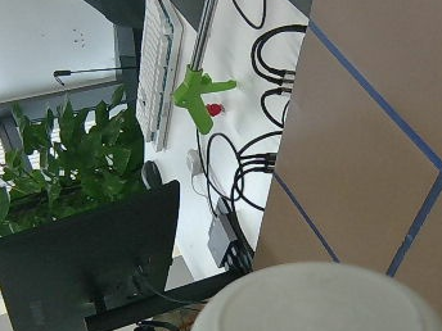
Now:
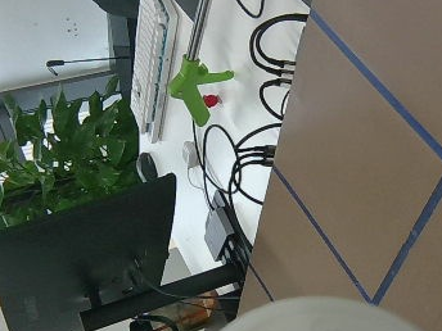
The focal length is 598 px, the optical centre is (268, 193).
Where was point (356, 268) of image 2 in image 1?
hidden
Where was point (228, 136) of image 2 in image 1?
[230, 144]
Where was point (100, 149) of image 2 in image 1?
[106, 158]
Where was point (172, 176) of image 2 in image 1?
[176, 183]
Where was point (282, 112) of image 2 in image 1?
[282, 120]
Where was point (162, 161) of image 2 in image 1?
[166, 168]
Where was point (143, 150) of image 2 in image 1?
[148, 158]
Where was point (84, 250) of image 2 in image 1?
[89, 256]
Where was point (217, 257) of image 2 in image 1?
[220, 263]
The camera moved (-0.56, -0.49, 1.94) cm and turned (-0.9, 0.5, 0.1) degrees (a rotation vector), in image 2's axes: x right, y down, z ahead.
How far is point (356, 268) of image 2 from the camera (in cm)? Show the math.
In image 1: hidden, so can't triangulate
Estimated depth ~ 69.8 cm
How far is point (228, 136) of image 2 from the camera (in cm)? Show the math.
In image 1: (230, 144)
Lens distortion: small
Without the rotation = (230, 144) rotated by (0.9, -0.5, -0.1) degrees = (225, 135)
Disparity in x = 225 - 228 = -3 px, too small to triangulate
Estimated depth ~ 109.3 cm
